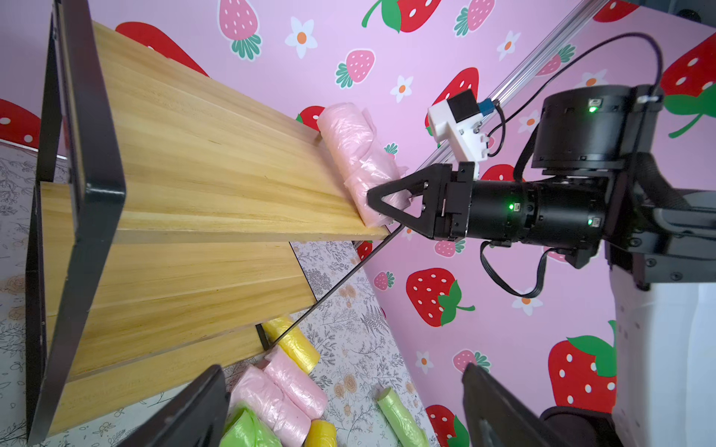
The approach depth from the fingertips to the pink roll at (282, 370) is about 239 millimetres.
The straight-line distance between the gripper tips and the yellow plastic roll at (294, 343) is 449 millimetres.
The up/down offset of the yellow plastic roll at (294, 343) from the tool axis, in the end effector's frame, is 324 millimetres down.
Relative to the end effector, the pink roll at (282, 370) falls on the left.
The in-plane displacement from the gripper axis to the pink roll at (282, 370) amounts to 122 millimetres left and 328 millimetres down.
